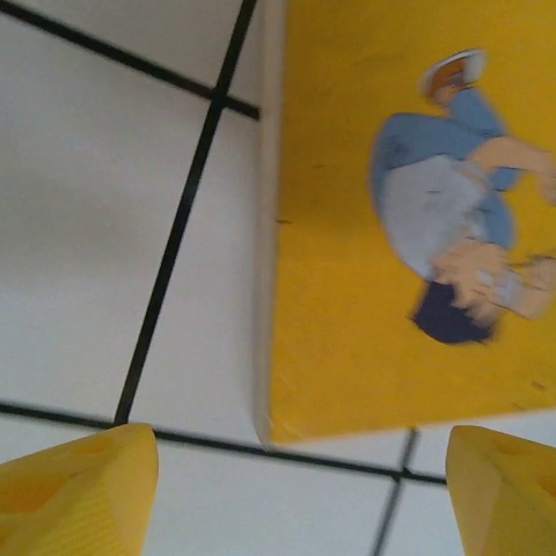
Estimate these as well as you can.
What is the projected distance from the fingertips to the yellow book at (463, 151) along the approach direction?
[A] 38 mm
[B] 55 mm
[C] 82 mm
[D] 25 mm

C

left or right of the jaws: the yellow book at (463, 151)
[A] left
[B] right

B

